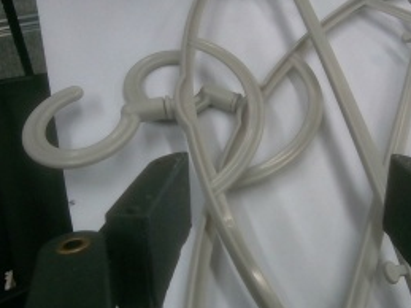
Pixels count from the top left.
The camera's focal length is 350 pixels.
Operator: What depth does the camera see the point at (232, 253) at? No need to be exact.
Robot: The point at (232, 253) sits about 0.18 m away.
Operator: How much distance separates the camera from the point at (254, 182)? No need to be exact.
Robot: It's 0.20 m away.
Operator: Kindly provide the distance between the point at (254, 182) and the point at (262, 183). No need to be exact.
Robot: About 0.01 m.
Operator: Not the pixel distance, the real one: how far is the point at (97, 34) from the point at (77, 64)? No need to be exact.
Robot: It's about 0.03 m.
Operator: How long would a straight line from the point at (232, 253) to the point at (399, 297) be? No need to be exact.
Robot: About 0.09 m apart.
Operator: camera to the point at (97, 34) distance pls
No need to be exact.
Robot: Around 0.28 m.
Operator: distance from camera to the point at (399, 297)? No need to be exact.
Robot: The point at (399, 297) sits about 0.16 m away.
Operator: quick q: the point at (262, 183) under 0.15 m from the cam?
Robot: no
